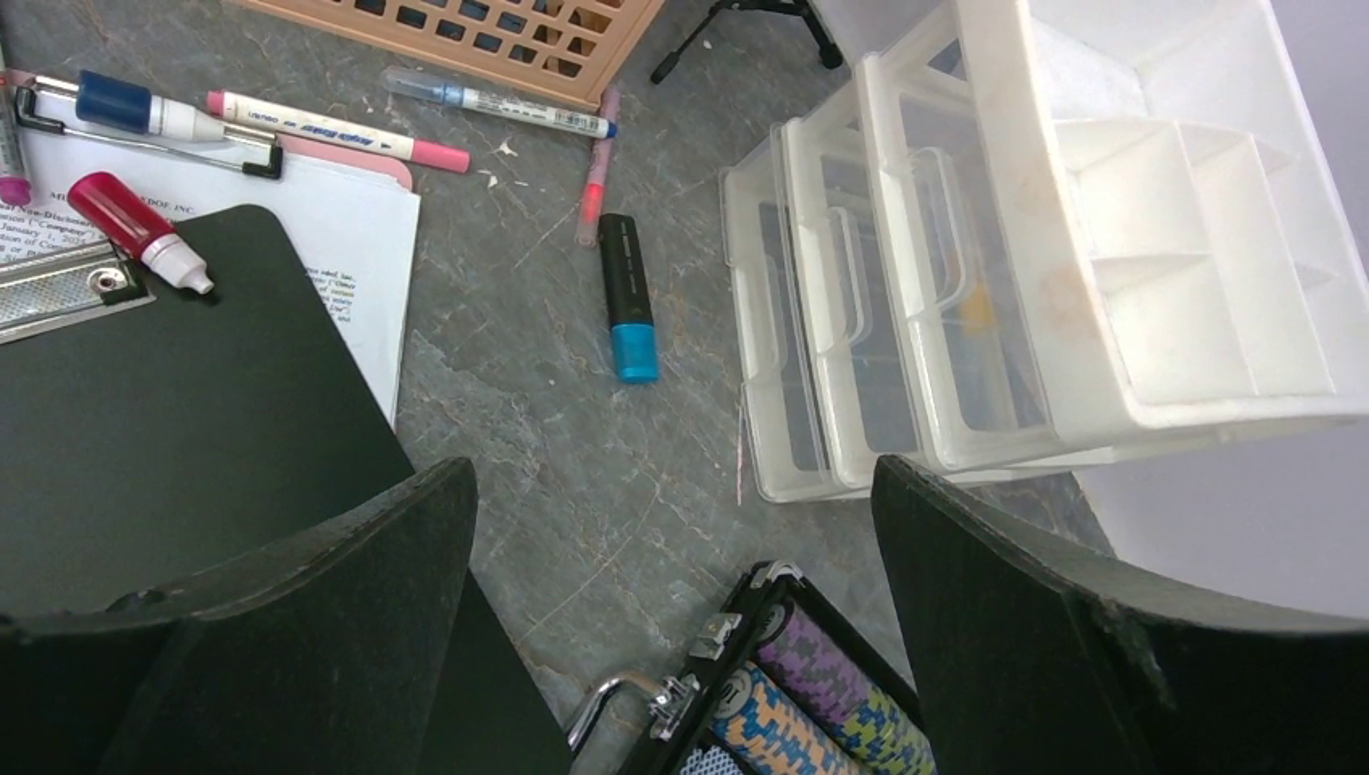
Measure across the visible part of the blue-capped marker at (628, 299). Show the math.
Actual size ≈ 10.7 cm
Opposite edges: (618, 213), (638, 383)
Apparent size = √((638 − 618)² + (383 − 213)²) = 171 px
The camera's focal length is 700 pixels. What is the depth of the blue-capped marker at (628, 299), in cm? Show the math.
Depth = focal length × actual size / apparent size = 700 × 10.7 / 171 = 43.8 cm
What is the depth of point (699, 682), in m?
0.353
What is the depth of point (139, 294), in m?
0.293
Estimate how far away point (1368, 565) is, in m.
0.523
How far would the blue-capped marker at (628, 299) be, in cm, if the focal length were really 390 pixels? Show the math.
Depth = focal length × actual size / apparent size = 390 × 10.7 / 171 = 24.4 cm
